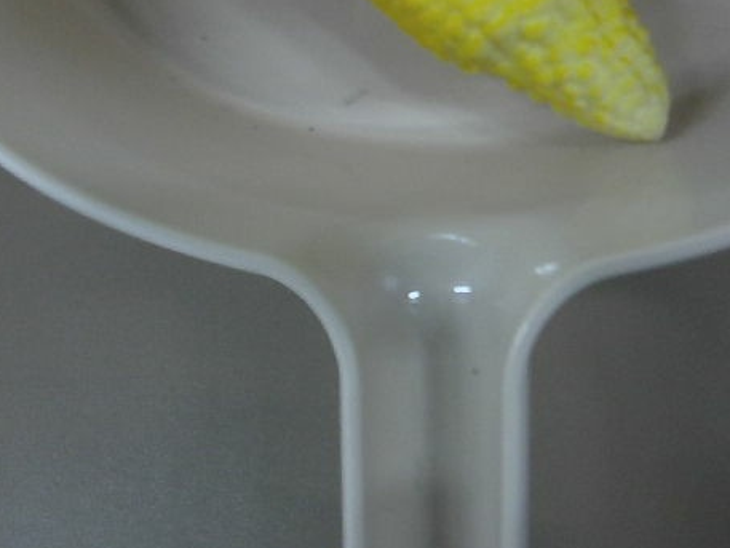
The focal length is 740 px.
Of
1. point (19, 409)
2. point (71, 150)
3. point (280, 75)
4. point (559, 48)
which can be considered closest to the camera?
point (559, 48)

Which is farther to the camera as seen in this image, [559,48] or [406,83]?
[406,83]

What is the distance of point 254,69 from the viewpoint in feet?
0.582

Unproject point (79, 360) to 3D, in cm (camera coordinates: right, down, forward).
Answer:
(-9.0, 2.7, 23.5)

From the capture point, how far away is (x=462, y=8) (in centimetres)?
12.9

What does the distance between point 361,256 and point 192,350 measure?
0.314ft

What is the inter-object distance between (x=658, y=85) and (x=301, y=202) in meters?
0.074

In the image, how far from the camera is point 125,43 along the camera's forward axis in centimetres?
17.9

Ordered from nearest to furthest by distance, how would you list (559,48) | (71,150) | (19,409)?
(559,48)
(71,150)
(19,409)

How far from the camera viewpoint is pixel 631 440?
0.201 metres

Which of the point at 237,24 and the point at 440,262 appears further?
the point at 237,24

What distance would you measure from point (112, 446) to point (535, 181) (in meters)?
0.168

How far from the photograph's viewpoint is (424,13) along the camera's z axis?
0.132m

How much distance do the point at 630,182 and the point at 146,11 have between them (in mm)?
118

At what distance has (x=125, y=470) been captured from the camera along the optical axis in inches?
9.78

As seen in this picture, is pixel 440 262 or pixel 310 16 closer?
pixel 440 262

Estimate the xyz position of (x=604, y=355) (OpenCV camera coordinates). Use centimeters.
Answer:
(6.3, 2.1, 19.4)

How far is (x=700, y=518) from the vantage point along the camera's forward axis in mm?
205

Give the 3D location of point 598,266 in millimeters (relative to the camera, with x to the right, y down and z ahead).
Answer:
(43, -1, 135)

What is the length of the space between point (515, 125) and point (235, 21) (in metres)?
0.070

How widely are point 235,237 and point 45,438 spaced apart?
146mm

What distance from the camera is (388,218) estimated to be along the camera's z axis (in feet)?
0.496

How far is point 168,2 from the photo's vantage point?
17.8cm
